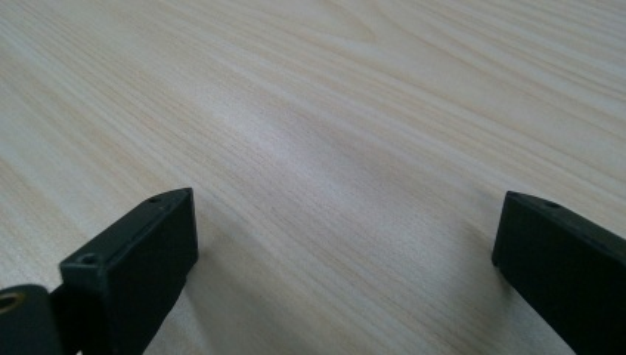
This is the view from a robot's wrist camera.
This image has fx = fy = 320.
(1) Is the separation between pixel [200, 318] and the camera under 50 millimetres?
Solution: nope
(2) what is distance between pixel [298, 222] and pixel [324, 284]
A rough figure will do. Spell it out.
Solution: twenty-one millimetres
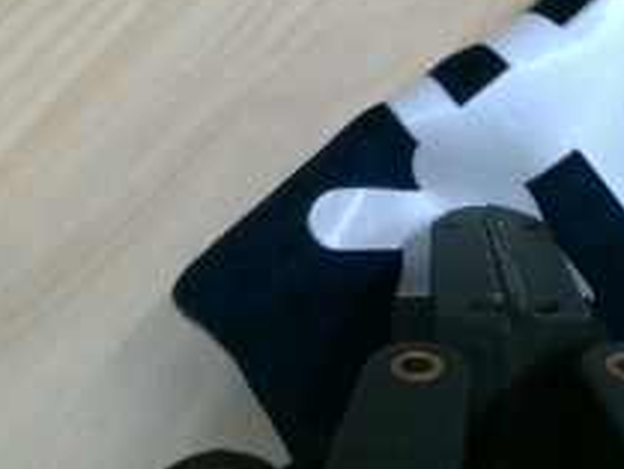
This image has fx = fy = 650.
(3) Is the separation between pixel [234, 195] and the camera under 60 millimetres?
Solution: nope
(4) what is distance between pixel [159, 112] and pixel [234, 195]
A rough figure will do. Spell it out.
Solution: twenty-five millimetres
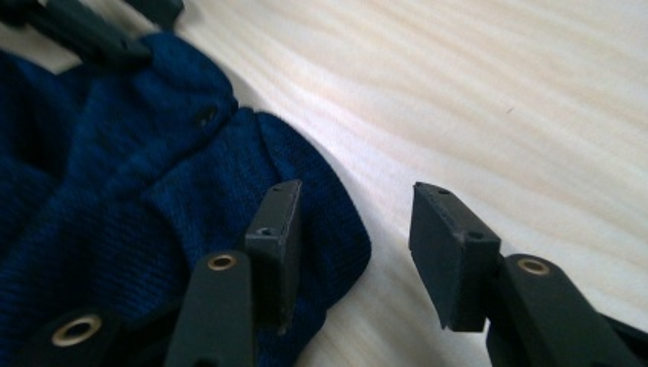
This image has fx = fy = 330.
(5) Is the separation between pixel [404, 37] and the camera under 400 millimetres?
Solution: yep
(6) what is distance between pixel [404, 37] and pixel [78, 173]
A rough figure will do. Spell it out.
Solution: one hundred fifty-one millimetres
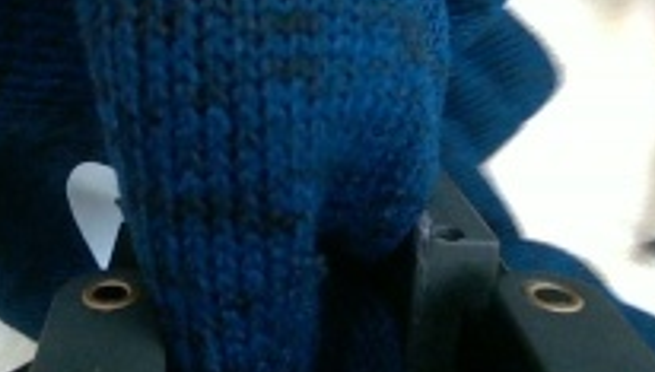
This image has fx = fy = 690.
(7) Is the separation between pixel [230, 303] and the camera under 40 millimetres?
Solution: nope
(8) what is distance between pixel [399, 344] and pixel [554, 157]
A rough figure will do. Spell it out.
Solution: one hundred forty-five millimetres
